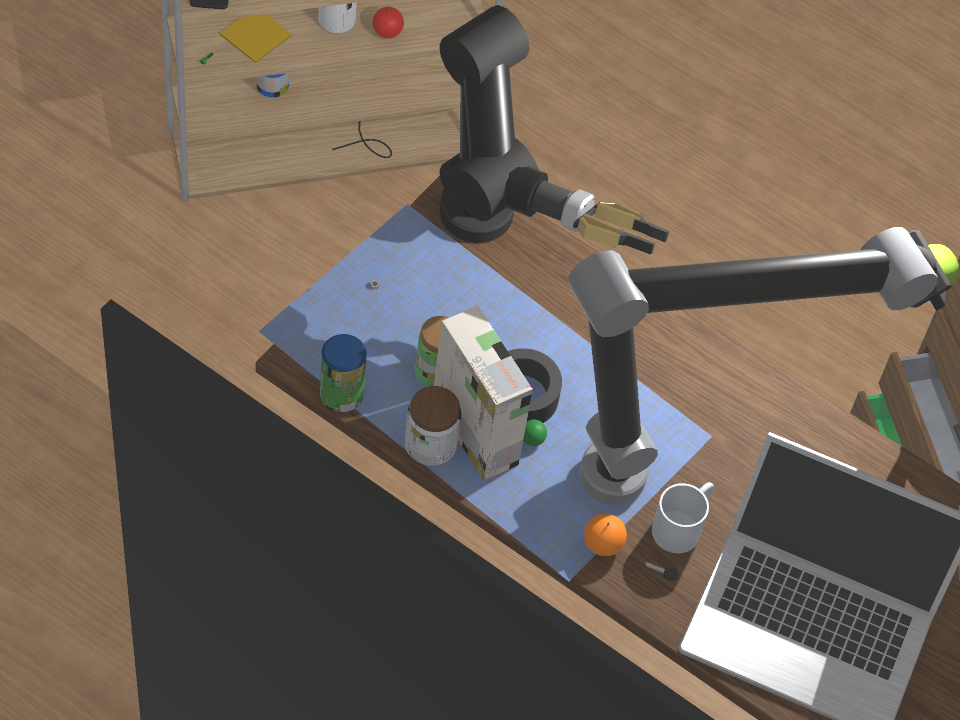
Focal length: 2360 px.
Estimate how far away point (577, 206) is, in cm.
339.7
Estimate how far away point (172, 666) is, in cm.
382.7
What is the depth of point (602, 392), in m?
3.263
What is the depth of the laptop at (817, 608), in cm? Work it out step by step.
True size ≈ 34.0 cm
Edge pixels: (780, 696), (873, 475)
Size in the image = √((873 - 780)² + (696 - 475)²) = 240 px
Depth = focal length · true size / size in the image = 2360 · 34.0 / 240 = 334.3 cm
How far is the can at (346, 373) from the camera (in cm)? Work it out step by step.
True size ≈ 6.3 cm
Edge pixels: (321, 372), (364, 374)
Size in the image = √((364 - 321)² + (374 - 372)²) = 43 px
Depth = focal length · true size / size in the image = 2360 · 6.3 / 43 = 345.8 cm
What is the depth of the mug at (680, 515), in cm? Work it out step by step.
True size ≈ 10.1 cm
Edge pixels: (670, 551), (690, 485)
Size in the image = √((690 - 670)² + (551 - 485)²) = 69 px
Depth = focal length · true size / size in the image = 2360 · 10.1 / 69 = 345.4 cm
